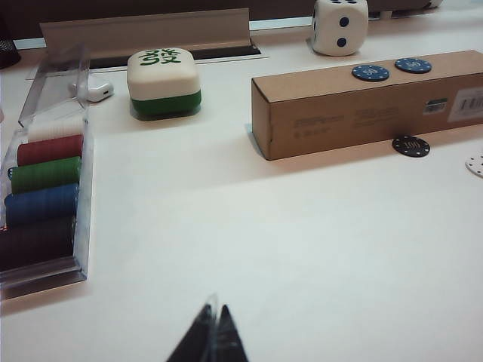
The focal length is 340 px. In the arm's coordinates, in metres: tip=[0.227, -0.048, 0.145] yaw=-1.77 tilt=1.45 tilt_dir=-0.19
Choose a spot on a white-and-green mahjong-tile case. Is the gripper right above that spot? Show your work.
White-and-green mahjong-tile case: at (164, 83)
Spot straight below the gripper: below the picture
Error right in the picture: about -0.098 m
Error up in the picture: about 0.343 m
Picture right, in the arm's axes = (cos(yaw), sin(yaw)) = (cos(-1.77), sin(-1.77)) = (-0.198, -0.980)
Picture up, in the arm's axes = (-sin(yaw), cos(yaw)) = (0.980, -0.198)
Move = error right * picture right + error up * picture up = -0.098 * (-0.198, -0.980) + 0.343 * (0.980, -0.198) = (0.356, 0.028) m
Goal = tip + move = (0.227, -0.048) + (0.356, 0.028) = (0.583, -0.020) m
Length of the move = sqrt(0.356^2 + 0.028^2) = 0.357 m
Lined up (within 0.02 m)? 0.357 >= 0.02, so no
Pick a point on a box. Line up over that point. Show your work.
Box: at (362, 113)
Spot straight below the gripper: below the picture
Error right in the picture: about 0.123 m
Error up in the picture: about 0.282 m
Picture right, in the arm's axes = (cos(yaw), sin(yaw)) = (cos(-1.77), sin(-1.77)) = (-0.198, -0.980)
Picture up, in the arm's axes = (-sin(yaw), cos(yaw)) = (0.980, -0.198)
Move = error right * picture right + error up * picture up = 0.123 * (-0.198, -0.980) + 0.282 * (0.980, -0.198) = (0.252, -0.176) m
Goal = tip + move = (0.227, -0.048) + (0.252, -0.176) = (0.479, -0.224) m
Length of the move = sqrt(0.252^2 + (-0.176)^2) = 0.307 m
Lined up already (within 0.02 m)? 0.307 >= 0.02, so no
